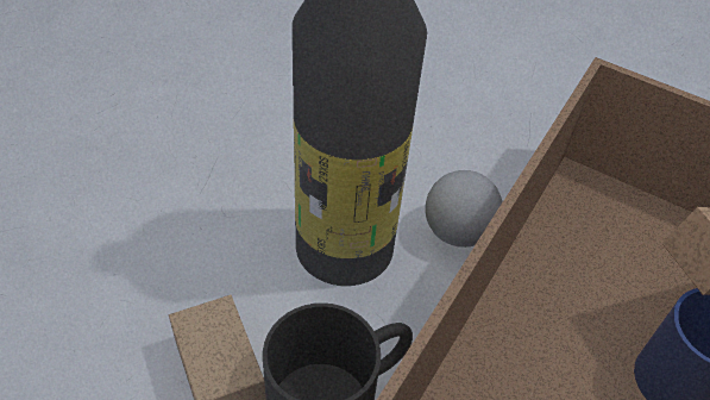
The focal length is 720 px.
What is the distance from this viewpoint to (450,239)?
0.623m

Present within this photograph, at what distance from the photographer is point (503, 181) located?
71.0 cm

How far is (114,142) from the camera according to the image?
0.716 metres

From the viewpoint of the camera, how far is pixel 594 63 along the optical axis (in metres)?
0.644

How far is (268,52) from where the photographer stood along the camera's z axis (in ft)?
2.692

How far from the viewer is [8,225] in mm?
642

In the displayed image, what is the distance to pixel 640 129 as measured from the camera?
0.665 metres

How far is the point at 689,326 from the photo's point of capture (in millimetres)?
569

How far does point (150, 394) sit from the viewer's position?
0.545 m

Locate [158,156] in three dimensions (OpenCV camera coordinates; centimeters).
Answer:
(-19.1, -4.2, 70.7)
